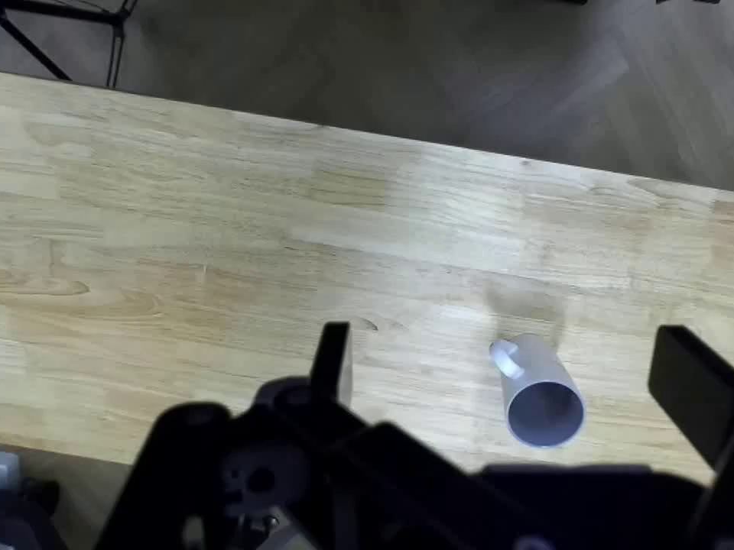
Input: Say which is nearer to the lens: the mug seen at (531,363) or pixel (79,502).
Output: The mug seen at (531,363).
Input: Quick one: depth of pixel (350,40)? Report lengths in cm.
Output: Roughly 126.9 cm.
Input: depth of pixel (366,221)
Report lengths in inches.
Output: Roughly 26.2 in.
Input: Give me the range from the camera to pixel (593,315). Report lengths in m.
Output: Roughly 0.672 m.
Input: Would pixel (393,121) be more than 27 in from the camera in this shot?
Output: Yes.
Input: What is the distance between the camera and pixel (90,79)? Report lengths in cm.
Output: Roughly 139.8 cm.
